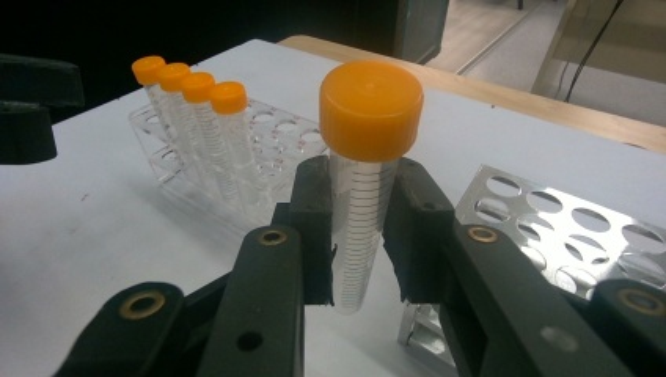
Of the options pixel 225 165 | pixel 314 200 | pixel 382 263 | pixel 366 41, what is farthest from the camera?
pixel 366 41

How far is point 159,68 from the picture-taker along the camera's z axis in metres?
0.222

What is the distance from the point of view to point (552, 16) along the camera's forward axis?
9.024ft

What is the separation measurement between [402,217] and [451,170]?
0.264m

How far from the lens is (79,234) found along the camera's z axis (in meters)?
0.277

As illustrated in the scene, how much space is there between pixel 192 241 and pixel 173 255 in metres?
0.017

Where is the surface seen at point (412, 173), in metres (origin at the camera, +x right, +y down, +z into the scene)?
(0.021, -0.004, 0.088)

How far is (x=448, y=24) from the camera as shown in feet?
8.619

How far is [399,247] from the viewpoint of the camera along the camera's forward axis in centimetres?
8.4

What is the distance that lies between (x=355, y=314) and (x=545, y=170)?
0.766ft

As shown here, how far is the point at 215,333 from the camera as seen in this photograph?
49 mm

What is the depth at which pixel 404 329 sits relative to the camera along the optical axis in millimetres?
196

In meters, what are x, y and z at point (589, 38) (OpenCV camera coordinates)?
(0.919, -0.535, 1.211)

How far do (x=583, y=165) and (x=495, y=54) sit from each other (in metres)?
2.233

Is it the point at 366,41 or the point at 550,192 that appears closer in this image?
the point at 550,192

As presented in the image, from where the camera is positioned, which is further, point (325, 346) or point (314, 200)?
point (325, 346)

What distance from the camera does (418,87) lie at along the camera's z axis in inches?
2.39

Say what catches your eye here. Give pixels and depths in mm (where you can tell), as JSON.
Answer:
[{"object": "clear rack", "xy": [267, 134]}, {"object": "tube", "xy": [369, 101], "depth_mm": 58}, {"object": "metal rack", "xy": [566, 228], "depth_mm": 178}]
